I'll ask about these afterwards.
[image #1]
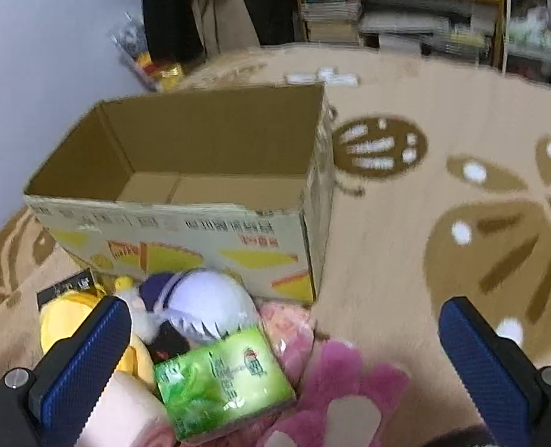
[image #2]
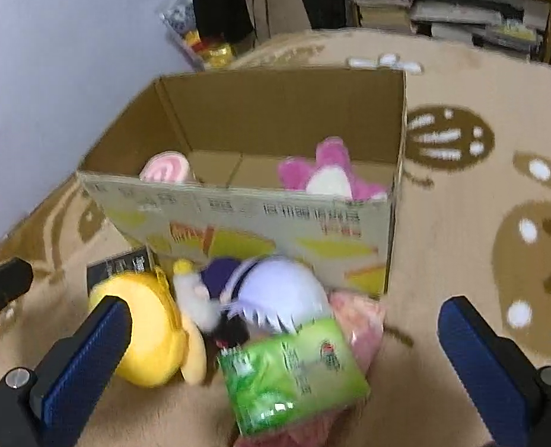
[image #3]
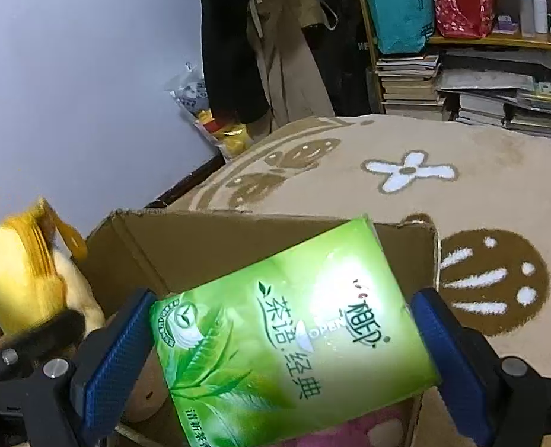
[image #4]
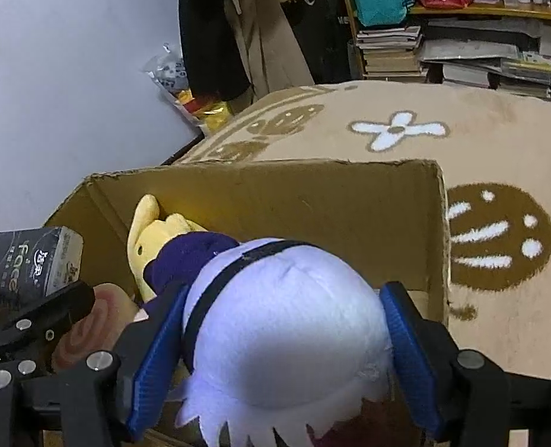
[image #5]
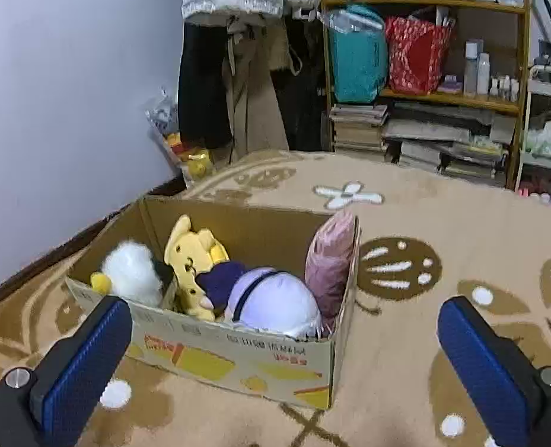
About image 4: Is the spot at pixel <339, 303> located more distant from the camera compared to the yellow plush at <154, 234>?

No

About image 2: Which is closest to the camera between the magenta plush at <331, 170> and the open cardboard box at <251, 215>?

Should be the open cardboard box.

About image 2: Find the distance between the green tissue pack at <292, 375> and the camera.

It's roughly 191 millimeters from the lens.

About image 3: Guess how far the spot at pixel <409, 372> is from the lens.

Close to 85 millimeters.

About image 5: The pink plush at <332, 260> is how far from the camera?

Its depth is about 272 millimeters.

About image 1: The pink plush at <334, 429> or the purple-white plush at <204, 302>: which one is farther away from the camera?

The purple-white plush is more distant.

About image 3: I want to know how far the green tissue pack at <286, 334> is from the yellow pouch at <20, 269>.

My estimate is 138 millimeters.

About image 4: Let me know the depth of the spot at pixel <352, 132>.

About 408 millimeters.

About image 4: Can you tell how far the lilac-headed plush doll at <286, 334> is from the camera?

Somewhere near 87 millimeters.

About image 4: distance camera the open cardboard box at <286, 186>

201 millimeters, roughly.

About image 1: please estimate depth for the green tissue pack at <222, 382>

Somewhere near 199 millimeters.

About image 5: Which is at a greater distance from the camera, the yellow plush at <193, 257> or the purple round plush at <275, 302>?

It's the yellow plush.

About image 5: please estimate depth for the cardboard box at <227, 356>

Looks like 270 millimeters.

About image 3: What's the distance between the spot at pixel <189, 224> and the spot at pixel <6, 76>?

992 millimeters

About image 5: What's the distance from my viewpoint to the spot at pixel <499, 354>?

Depth: 73 millimeters.

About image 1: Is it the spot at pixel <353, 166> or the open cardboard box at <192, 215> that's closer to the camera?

Closer: the open cardboard box at <192, 215>

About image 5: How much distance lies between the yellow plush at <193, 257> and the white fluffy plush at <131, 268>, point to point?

Close to 88 millimeters.

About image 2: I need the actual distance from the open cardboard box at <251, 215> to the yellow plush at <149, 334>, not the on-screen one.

Straight line: 104 millimeters.

